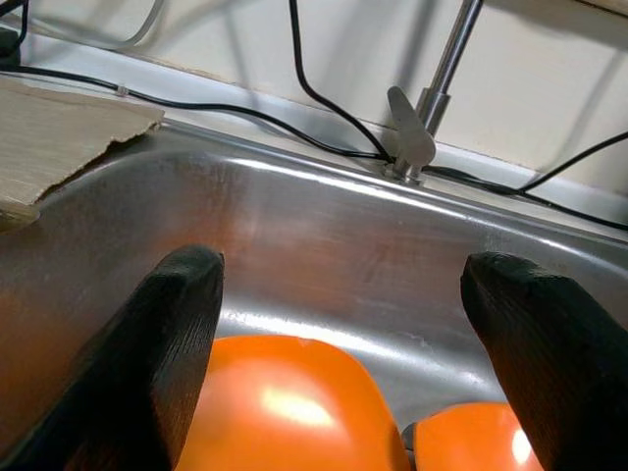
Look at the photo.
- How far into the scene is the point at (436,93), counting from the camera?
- 36.4 centimeters
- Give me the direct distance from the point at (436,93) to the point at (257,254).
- 22.5 centimeters
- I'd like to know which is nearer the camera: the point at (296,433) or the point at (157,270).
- the point at (157,270)
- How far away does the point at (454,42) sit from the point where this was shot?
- 34.6 centimeters
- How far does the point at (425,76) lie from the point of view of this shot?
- 41.9 centimeters
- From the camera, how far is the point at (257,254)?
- 36.9 centimeters
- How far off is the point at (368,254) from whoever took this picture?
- 38.4 centimeters
